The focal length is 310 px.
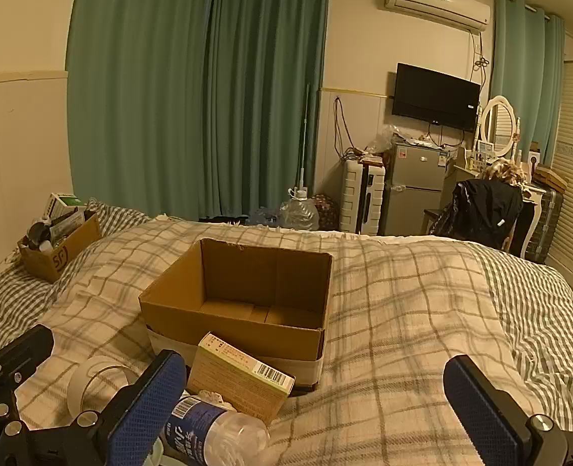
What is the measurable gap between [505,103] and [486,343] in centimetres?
258.6

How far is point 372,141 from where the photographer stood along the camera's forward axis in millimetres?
2302

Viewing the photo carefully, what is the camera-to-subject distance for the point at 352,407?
0.26 meters

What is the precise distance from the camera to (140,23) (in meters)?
1.19

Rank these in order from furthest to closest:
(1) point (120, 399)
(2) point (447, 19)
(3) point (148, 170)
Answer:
1. (2) point (447, 19)
2. (3) point (148, 170)
3. (1) point (120, 399)

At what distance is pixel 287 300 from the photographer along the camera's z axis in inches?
19.71

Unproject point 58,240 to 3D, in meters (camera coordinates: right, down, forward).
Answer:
(-0.557, 0.002, 0.603)

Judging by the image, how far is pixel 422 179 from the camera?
2.03 metres

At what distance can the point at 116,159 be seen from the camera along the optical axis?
4.196 ft

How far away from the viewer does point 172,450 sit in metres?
0.23

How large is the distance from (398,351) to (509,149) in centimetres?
262.6

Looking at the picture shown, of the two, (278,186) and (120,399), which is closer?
(120,399)

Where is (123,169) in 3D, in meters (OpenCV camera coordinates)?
(-0.792, -0.321, 1.332)

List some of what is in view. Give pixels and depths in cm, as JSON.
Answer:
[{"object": "plaid blanket", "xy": [391, 329], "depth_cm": 39.7}]

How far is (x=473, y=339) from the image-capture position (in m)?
0.34

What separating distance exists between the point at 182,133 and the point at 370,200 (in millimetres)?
1383

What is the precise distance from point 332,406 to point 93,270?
465 mm

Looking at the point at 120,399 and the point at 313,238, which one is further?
the point at 313,238
